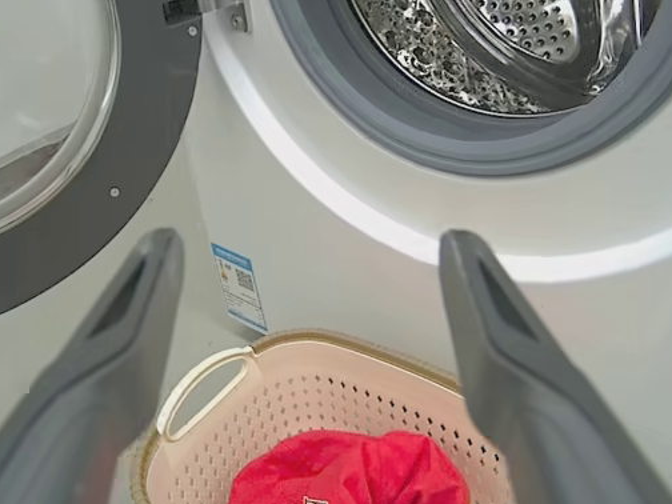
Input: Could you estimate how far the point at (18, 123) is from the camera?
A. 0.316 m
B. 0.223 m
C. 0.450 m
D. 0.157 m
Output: C
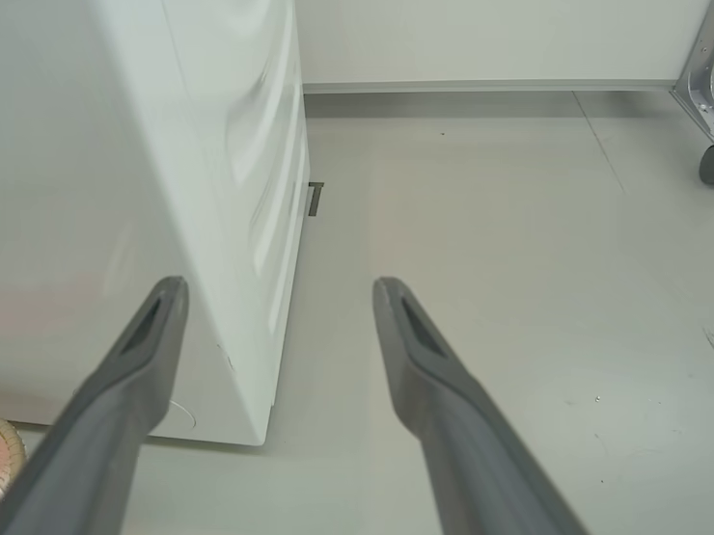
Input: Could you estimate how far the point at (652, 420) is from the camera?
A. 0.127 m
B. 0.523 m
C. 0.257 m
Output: B
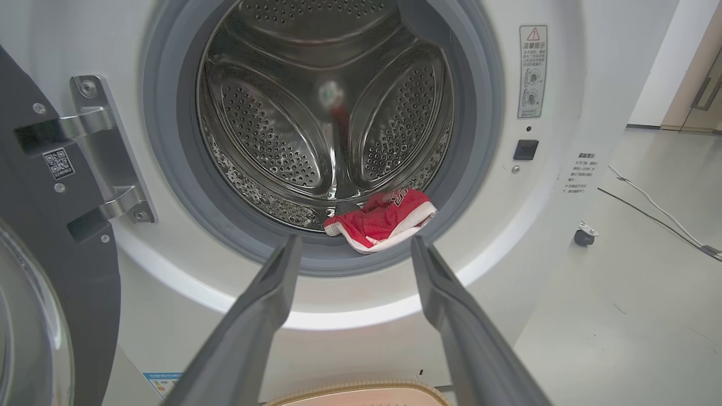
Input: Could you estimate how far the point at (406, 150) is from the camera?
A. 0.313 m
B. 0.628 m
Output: B
